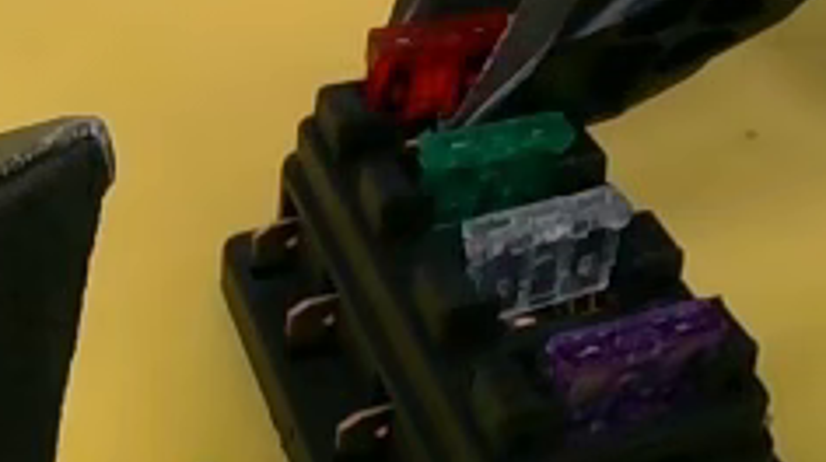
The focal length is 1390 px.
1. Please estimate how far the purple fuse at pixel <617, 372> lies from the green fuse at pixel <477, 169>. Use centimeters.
2.9
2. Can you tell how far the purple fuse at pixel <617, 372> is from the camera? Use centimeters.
13.6
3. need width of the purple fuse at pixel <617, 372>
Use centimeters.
1.0
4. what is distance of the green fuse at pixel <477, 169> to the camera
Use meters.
0.154
